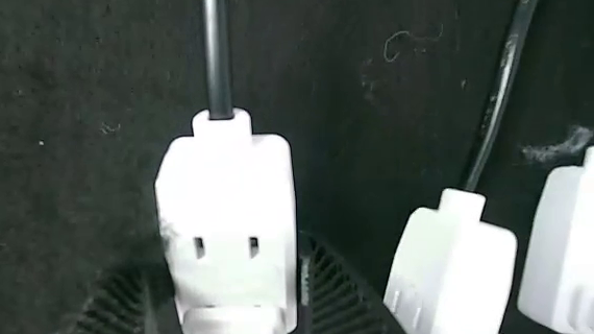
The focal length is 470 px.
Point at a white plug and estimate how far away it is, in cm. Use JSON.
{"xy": [555, 297], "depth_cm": 14.1}
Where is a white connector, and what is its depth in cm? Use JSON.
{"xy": [224, 181], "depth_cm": 10.3}
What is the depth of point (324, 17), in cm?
14.5
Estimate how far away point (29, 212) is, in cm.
14.7
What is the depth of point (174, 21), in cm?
14.3
